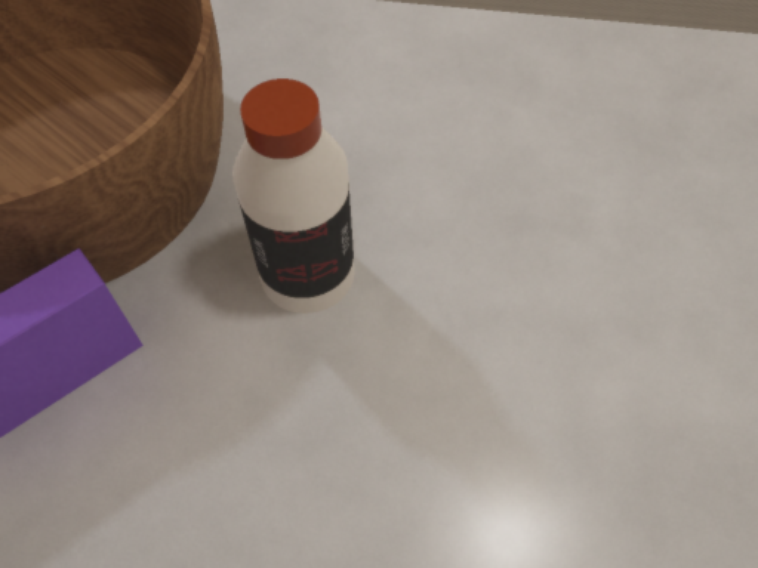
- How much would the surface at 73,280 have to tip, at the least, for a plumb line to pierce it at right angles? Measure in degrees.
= 0
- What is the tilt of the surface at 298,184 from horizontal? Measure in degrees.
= 64
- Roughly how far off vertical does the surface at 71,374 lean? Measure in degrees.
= 0
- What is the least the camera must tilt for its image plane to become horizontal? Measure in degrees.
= 31
